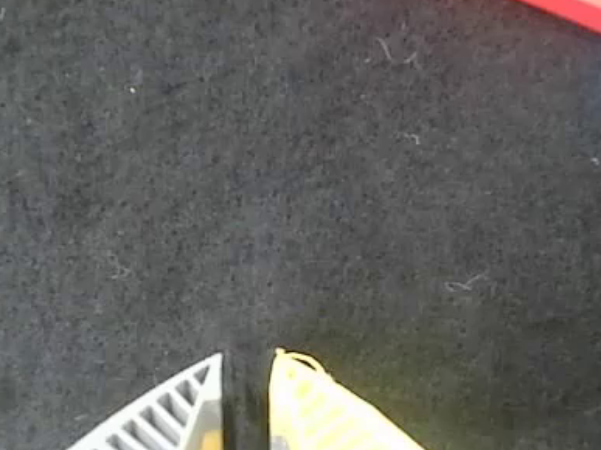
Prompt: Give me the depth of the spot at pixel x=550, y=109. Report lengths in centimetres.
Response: 14.0 centimeters

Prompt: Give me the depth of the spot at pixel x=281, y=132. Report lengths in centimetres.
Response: 14.4 centimeters

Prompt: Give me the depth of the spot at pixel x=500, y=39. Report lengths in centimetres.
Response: 14.2 centimeters

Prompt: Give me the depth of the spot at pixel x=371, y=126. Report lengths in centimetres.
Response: 14.2 centimeters

